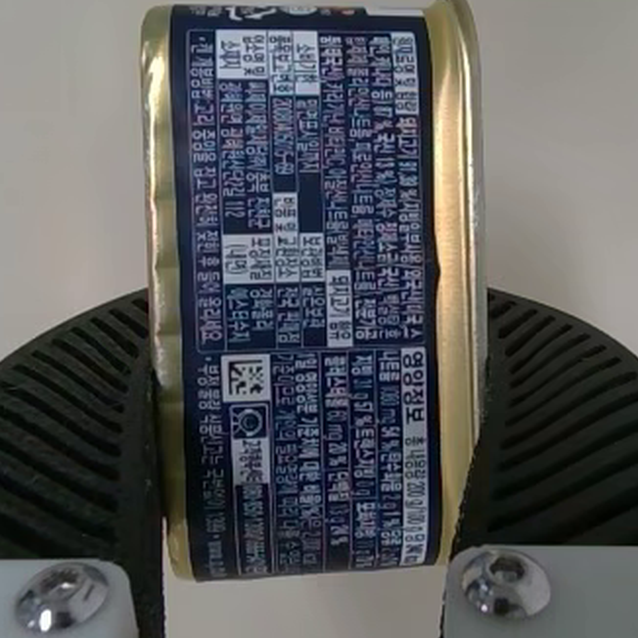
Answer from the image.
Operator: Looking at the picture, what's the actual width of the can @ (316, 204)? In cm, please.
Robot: 4.4 cm
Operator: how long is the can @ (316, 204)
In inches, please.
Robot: 3.0 in
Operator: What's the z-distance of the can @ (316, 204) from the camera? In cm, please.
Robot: 10.3 cm
